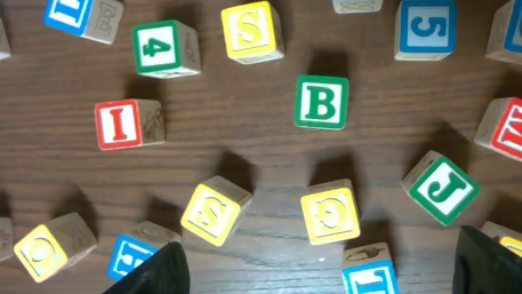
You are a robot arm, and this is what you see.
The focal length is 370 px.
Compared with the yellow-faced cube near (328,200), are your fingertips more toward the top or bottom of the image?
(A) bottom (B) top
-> (A) bottom
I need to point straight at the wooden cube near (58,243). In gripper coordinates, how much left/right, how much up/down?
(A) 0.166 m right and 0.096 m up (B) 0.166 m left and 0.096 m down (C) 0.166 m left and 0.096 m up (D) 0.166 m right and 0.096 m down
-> (B) 0.166 m left and 0.096 m down
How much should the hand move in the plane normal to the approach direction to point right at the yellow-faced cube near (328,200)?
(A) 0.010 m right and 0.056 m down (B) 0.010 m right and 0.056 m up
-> (A) 0.010 m right and 0.056 m down
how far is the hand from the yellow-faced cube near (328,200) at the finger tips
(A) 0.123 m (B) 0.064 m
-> (A) 0.123 m
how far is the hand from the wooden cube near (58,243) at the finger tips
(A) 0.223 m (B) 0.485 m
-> (A) 0.223 m
